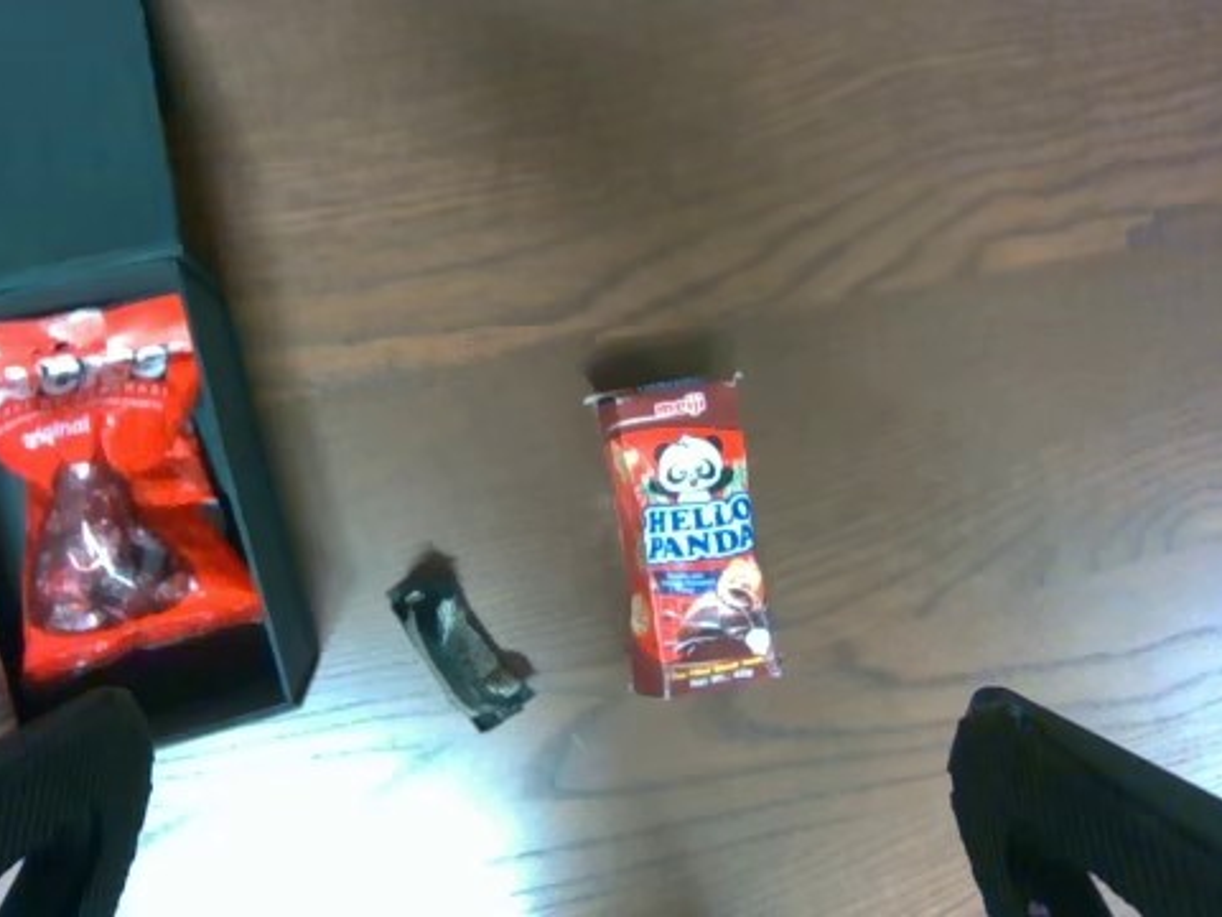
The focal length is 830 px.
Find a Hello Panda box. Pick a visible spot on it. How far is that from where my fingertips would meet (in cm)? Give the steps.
Where the fingertips would meet: pixel (545, 757), depth ≈ 9.5 cm
Hello Panda box: pixel (670, 424), depth ≈ 37.4 cm
Forward = object depth - fingertip depth = 37.4 - 9.5 = 27.9 cm
Right of the fingertips ≈ 5.6 cm
Down from the fingertips ≈ -4.8 cm
Total distance = √(forward² + right² + down²) = √(27.9² + 5.6² + (-4.8)²) = 28.9 cm
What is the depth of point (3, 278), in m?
0.301
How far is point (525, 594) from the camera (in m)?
0.414
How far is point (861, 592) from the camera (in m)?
0.444
